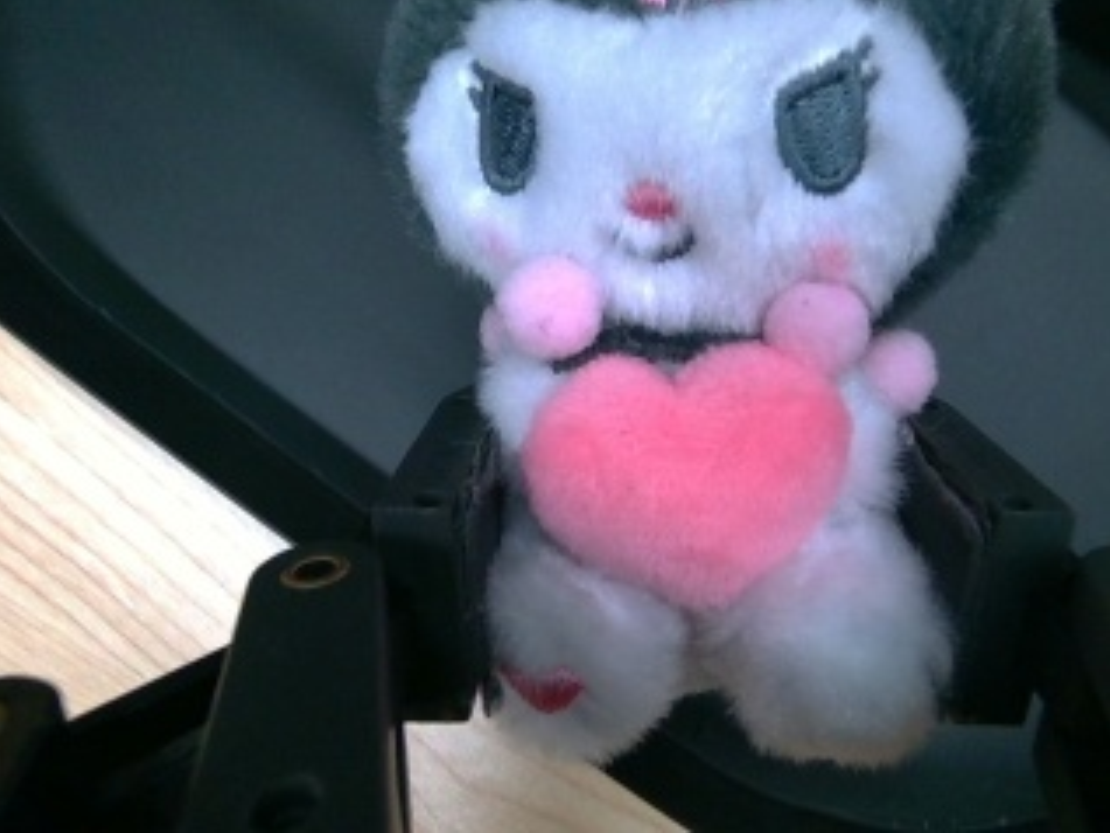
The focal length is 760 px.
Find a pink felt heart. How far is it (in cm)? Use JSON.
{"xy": [684, 463], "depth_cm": 6.0}
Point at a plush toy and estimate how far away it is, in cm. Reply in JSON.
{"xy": [705, 159], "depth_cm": 5.8}
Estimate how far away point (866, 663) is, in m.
0.063
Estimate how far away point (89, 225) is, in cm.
14.5
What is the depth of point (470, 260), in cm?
7.0
